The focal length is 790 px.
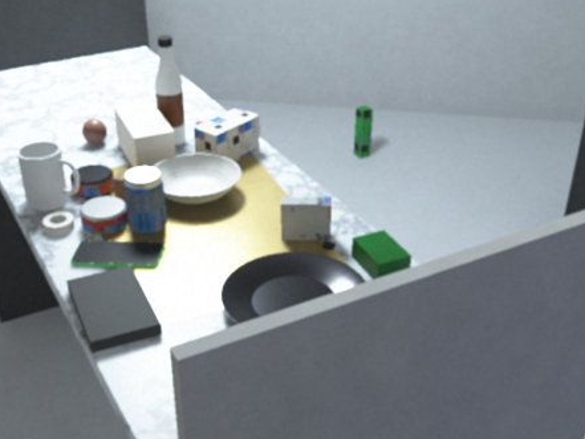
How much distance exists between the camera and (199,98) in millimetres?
1970

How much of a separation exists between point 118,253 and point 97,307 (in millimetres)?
167

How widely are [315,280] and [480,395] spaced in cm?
41.7

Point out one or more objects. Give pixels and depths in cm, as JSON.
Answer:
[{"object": "mug", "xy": [45, 175], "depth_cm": 145.5}, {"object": "bowl", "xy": [198, 177], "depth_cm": 159.2}, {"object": "block", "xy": [380, 253], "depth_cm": 129.6}, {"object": "can", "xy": [93, 181], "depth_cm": 151.6}]

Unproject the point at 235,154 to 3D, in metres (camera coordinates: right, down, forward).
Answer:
(-0.120, -0.136, 1.662)

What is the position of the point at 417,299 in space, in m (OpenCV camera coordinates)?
(0.123, 0.079, 0.792)

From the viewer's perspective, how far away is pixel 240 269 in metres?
1.289

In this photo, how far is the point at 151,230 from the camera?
1407mm

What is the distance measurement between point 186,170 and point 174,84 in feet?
0.672

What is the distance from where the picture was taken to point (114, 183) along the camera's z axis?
148.7cm

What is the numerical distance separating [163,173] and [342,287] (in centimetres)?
49.4

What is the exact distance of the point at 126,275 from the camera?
1269 mm

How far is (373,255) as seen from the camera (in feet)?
4.240

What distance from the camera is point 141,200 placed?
137.4 cm

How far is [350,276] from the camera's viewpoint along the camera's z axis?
1.278 meters
